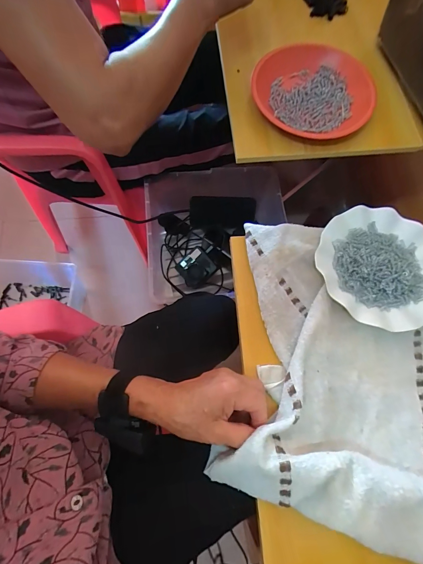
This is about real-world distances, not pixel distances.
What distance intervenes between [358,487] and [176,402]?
209 mm

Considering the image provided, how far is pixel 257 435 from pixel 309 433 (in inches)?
2.85

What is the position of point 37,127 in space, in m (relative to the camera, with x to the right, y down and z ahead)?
(-0.287, -0.255, 0.480)

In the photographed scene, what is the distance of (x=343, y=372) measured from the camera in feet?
1.244

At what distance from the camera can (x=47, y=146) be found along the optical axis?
47.7 centimetres

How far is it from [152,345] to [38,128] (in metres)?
0.409

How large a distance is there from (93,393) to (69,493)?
0.317 ft

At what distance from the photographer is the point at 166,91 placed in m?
0.348

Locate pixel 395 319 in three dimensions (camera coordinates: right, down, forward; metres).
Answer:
(0.247, 0.051, 0.389)

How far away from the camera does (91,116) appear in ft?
1.089

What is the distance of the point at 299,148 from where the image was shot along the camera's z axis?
452 mm

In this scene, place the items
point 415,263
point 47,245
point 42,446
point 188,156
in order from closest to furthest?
point 42,446 < point 415,263 < point 188,156 < point 47,245

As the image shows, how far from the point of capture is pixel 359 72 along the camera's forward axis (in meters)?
0.467

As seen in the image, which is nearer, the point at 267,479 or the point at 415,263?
the point at 267,479

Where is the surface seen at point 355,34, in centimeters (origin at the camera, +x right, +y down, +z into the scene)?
(27.1, -46.5, 54.5)

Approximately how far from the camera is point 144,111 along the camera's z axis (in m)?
0.339

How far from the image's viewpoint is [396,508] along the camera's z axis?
0.990ft

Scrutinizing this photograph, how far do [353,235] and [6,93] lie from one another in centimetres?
57.1

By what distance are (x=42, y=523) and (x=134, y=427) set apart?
107mm

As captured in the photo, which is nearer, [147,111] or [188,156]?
[147,111]

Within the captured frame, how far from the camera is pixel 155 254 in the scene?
0.790 m

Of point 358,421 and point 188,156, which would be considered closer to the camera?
point 358,421

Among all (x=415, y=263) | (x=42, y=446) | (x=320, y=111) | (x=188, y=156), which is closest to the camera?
(x=42, y=446)
